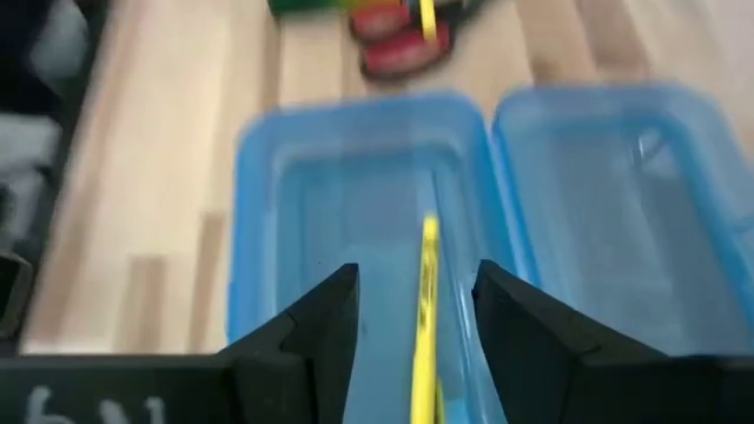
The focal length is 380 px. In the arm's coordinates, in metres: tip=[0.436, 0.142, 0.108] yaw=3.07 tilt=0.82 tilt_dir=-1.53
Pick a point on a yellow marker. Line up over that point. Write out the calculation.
Yellow marker: pixel (425, 309)
Where the gripper would land: (423, 332)
Offset right in the picture: about 0.001 m
Offset up in the picture: about 0.012 m
Picture right, in the arm's axes = (cos(yaw), sin(yaw)) = (cos(3.07), sin(3.07)) = (-0.997, 0.072)
Picture up, in the arm's axes = (-sin(yaw), cos(yaw)) = (-0.072, -0.997)
Move = offset right * picture right + offset up * picture up = 0.001 * (-0.997, 0.072) + 0.012 * (-0.072, -0.997) = (-0.002, -0.012) m
Goal = tip + move = (0.436, 0.142) + (-0.002, -0.012) = (0.434, 0.130) m
Length of the move = sqrt((-0.002)^2 + (-0.012)^2) = 0.012 m
Already lined up (within 0.02 m)? 0.012 < 0.02, so yes
